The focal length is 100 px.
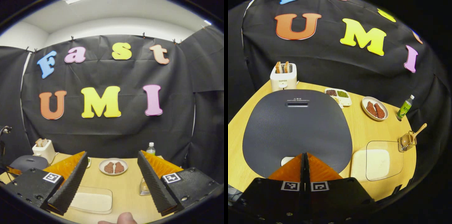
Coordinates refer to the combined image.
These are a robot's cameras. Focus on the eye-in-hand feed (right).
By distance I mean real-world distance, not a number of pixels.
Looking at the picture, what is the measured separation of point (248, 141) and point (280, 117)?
85 mm

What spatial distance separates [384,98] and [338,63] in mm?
521

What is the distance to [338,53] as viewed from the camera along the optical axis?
56.6 centimetres

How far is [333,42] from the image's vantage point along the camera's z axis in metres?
0.504

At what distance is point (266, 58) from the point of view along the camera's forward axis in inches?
18.98

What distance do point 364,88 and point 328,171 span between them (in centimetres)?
76.5

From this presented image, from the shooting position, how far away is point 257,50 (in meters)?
0.404

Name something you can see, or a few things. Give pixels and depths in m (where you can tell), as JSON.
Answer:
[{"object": "white toaster", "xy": [283, 77], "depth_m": 0.334}, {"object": "white button", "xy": [286, 160]}, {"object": "green bottle", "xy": [405, 107]}, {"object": "wire chopstick holder", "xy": [406, 142]}, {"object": "dark grey rice cooker", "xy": [297, 129], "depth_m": 0.161}, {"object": "wooden table", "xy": [232, 146], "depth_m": 0.185}]

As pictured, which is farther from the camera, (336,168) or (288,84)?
(288,84)

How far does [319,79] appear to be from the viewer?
676mm

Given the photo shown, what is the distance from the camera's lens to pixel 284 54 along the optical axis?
1.630 feet

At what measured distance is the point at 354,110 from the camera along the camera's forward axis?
0.541m

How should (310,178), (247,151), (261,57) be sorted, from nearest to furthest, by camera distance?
1. (310,178)
2. (247,151)
3. (261,57)

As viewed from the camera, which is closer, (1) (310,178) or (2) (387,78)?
(1) (310,178)

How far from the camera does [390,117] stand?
615 mm

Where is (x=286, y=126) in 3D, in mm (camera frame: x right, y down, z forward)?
(-94, 31, 156)

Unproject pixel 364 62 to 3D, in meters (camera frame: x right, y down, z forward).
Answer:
(0.201, -0.387, 0.621)

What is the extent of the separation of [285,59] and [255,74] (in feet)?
1.074
